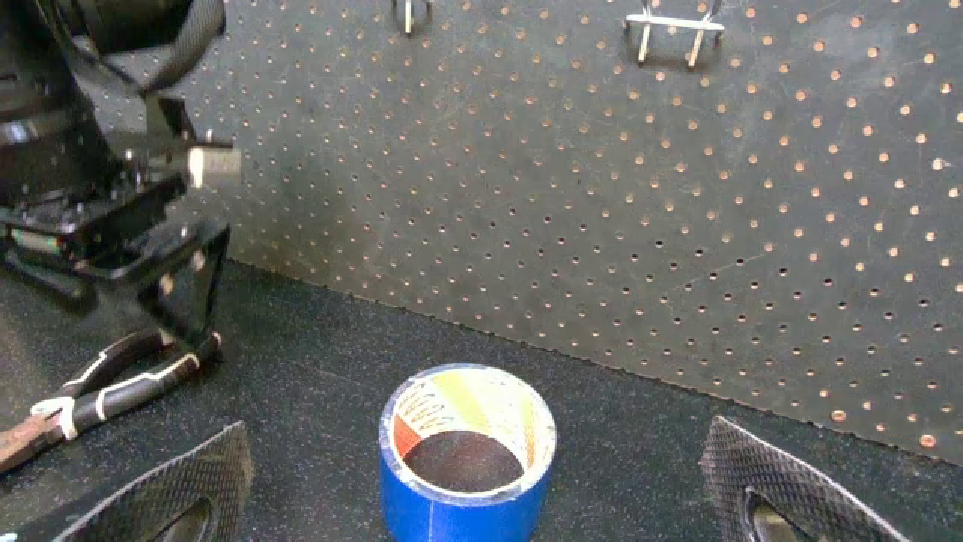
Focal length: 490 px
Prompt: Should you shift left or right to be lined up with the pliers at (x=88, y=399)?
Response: Left.

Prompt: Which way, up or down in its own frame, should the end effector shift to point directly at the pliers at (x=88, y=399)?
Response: Down.

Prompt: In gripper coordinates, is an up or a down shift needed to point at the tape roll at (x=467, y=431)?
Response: Down.

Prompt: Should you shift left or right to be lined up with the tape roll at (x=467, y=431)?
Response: Left.

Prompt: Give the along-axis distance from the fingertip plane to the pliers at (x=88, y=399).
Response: 13.6 centimeters.

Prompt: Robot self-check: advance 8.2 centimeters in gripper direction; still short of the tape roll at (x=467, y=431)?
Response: Yes.

